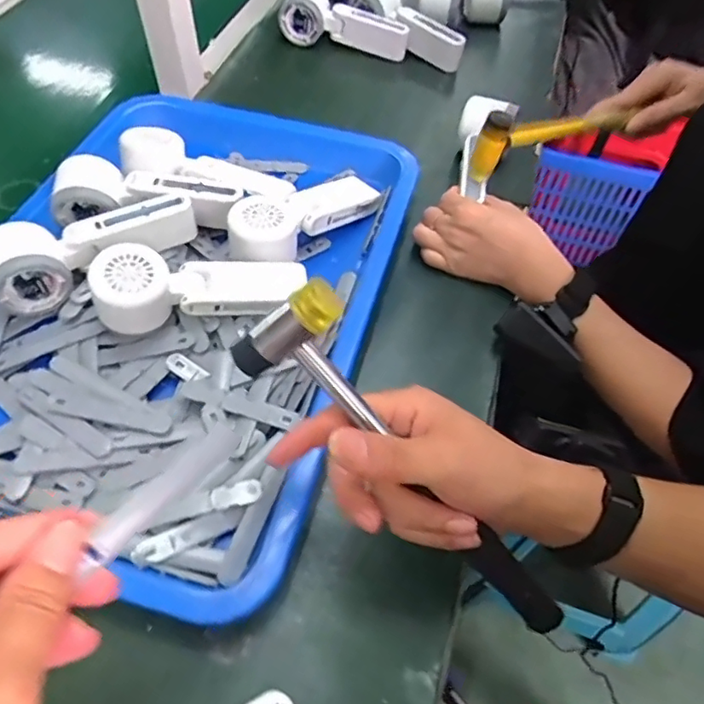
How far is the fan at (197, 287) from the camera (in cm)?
46.4
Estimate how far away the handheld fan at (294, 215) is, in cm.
52.3
